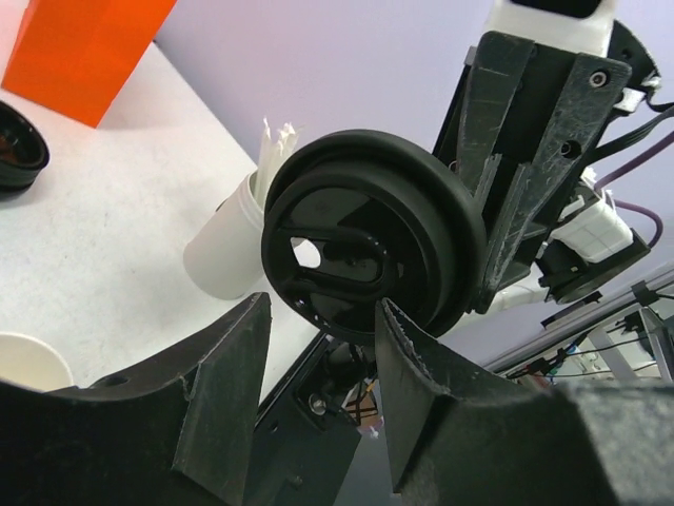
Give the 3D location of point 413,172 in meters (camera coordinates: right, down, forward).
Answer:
(0.025, -0.027, 0.133)

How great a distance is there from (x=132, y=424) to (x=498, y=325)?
86.8 centimetres

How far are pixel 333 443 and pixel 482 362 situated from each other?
439 millimetres

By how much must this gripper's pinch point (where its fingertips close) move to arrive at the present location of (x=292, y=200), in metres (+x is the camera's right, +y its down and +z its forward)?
(-0.010, -0.037, -0.003)

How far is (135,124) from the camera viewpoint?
2.117 feet

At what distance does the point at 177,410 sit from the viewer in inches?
2.62

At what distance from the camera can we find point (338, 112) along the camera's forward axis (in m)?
0.81

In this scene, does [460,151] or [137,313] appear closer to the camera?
[460,151]

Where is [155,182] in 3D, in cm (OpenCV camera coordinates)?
(-26.2, -10.9, 60.2)

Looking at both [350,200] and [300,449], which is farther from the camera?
[300,449]

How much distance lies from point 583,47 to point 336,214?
147 mm

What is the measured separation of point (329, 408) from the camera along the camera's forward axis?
57.8cm

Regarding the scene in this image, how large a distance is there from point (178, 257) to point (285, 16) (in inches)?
20.88

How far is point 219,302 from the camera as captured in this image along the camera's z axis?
0.56m

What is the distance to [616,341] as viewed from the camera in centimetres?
75.7

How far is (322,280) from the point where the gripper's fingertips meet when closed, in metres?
0.01

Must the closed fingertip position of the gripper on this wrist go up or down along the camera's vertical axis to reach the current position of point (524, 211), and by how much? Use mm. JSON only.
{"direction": "up", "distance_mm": 36}

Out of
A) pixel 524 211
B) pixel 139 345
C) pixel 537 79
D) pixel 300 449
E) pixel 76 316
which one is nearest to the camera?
pixel 524 211

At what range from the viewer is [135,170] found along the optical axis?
588 mm

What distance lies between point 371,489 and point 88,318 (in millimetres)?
423

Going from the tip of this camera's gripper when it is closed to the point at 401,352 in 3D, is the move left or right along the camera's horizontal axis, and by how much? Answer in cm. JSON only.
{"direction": "right", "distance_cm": 2.0}

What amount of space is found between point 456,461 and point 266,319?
0.10 meters

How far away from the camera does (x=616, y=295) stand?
2.343 ft

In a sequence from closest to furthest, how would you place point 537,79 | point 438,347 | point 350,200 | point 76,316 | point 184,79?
1. point 438,347
2. point 350,200
3. point 537,79
4. point 76,316
5. point 184,79

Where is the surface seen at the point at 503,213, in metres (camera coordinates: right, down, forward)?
(0.067, -0.018, 0.164)

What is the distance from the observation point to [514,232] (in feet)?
0.53

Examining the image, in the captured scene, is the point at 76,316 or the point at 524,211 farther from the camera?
the point at 76,316
